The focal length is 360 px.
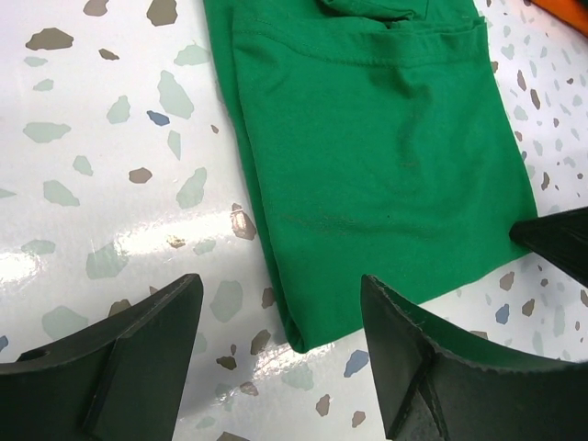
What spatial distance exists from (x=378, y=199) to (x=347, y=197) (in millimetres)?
23

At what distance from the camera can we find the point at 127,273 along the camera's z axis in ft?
0.534

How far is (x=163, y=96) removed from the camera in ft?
0.600

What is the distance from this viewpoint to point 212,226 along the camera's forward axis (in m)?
0.183

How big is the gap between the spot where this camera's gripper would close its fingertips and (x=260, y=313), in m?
0.046

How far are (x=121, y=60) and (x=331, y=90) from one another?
0.116m

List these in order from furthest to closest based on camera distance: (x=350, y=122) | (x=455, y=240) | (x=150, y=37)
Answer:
1. (x=455, y=240)
2. (x=350, y=122)
3. (x=150, y=37)

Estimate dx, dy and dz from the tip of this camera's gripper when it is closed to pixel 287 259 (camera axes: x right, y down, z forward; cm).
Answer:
(0.1, -0.5, 4.1)

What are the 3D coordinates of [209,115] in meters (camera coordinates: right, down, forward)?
(-0.048, -0.058, 0.192)

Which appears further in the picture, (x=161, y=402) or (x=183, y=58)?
(x=183, y=58)

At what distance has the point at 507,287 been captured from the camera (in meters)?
0.274

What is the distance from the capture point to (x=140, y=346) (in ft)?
0.294

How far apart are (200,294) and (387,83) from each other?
7.01 inches

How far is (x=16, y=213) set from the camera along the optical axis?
5.84 inches

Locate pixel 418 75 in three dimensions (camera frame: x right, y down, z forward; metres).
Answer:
(0.081, -0.101, 0.242)

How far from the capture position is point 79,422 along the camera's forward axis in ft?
0.212

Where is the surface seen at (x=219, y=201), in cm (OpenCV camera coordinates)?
(-4.2, -1.1, 18.7)

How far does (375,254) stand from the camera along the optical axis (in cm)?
21.5

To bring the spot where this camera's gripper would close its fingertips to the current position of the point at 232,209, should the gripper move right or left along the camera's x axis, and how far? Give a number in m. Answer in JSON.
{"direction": "left", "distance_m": 0.027}

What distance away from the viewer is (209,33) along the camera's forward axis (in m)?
0.195

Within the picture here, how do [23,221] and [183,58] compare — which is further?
[183,58]

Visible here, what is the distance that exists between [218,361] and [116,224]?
0.266ft

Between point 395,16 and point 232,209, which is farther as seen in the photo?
point 395,16

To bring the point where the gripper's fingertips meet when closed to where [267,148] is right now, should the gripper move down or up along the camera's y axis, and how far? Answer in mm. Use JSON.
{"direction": "up", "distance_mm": 65}

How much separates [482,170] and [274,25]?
175 mm

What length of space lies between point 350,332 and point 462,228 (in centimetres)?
11.4

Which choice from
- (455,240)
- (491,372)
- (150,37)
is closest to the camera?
(491,372)
